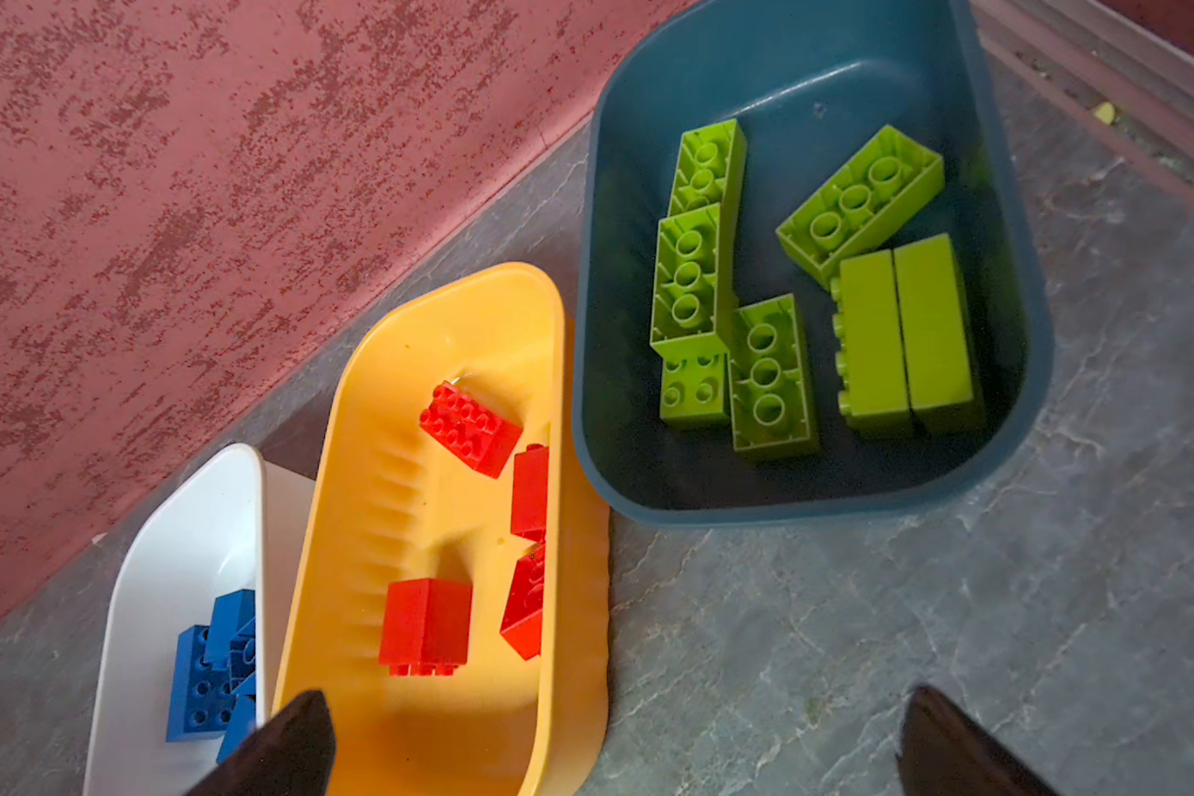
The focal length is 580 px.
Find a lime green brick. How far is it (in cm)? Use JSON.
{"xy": [946, 402], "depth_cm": 20.0}
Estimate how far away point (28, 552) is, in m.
0.630
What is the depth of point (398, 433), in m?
0.364
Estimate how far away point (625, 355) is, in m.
0.277
